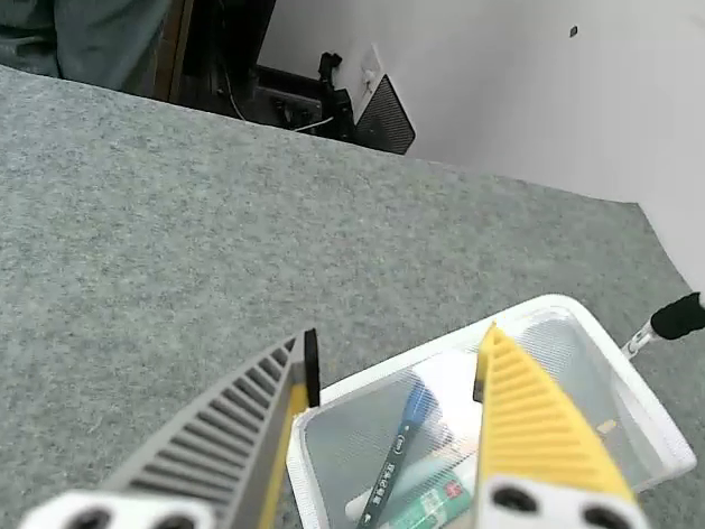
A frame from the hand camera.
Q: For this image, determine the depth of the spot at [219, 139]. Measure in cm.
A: 44.5 cm
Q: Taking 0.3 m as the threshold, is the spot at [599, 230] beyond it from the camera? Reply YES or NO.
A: YES
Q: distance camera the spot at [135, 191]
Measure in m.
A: 0.374 m
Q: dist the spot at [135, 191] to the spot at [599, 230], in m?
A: 0.524 m
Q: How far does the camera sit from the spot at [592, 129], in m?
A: 0.801 m
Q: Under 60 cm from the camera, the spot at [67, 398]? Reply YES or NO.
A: YES
